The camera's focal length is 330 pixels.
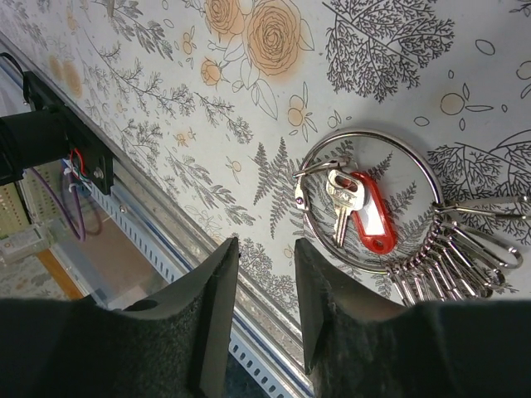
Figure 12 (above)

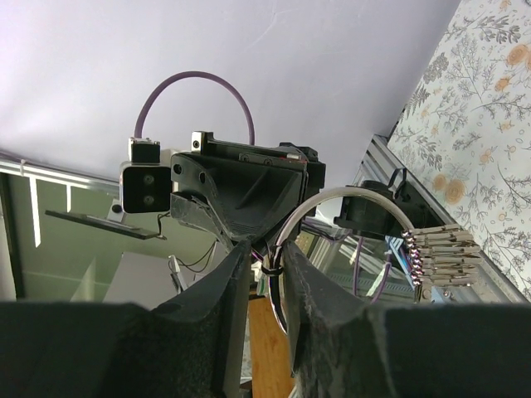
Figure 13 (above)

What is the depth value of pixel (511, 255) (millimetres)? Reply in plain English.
I'd say 384 mm.
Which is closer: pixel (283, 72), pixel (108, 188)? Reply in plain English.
That's pixel (283, 72).
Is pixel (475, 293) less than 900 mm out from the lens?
Yes.
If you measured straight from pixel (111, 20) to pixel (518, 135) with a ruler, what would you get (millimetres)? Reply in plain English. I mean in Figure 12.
About 295 mm apart.
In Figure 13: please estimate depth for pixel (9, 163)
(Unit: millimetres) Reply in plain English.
Looks like 757 mm.
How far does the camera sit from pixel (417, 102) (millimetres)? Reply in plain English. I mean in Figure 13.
Roughly 638 mm from the viewpoint.
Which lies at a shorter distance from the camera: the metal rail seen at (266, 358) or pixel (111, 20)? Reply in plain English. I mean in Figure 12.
Pixel (111, 20), it seems.
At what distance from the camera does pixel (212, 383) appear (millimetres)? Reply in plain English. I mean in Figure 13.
61 mm from the camera.
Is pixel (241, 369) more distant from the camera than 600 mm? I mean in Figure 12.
No.
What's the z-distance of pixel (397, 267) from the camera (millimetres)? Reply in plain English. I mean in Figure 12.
Approximately 179 mm.
